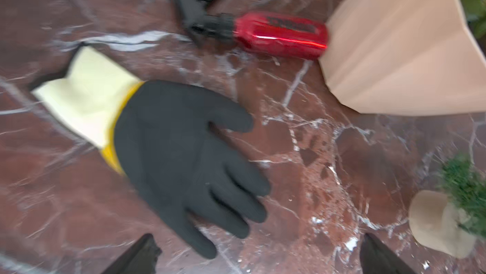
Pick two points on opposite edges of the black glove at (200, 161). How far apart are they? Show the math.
Real span ≈ 17.8 cm
Edges: (136, 91), (255, 221)
Span in the image = √((255 − 136)² + (221 − 91)²) = 176 px
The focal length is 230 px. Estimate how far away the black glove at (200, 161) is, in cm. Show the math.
Depth = focal length × real span / span in the image = 230 × 17.8 / 176 = 23.3 cm
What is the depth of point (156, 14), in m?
0.261
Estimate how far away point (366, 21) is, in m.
0.235
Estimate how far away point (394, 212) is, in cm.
35.7
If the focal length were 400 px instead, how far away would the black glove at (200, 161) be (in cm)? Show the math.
Depth = focal length × real span / span in the image = 400 × 17.8 / 176 = 40.5 cm
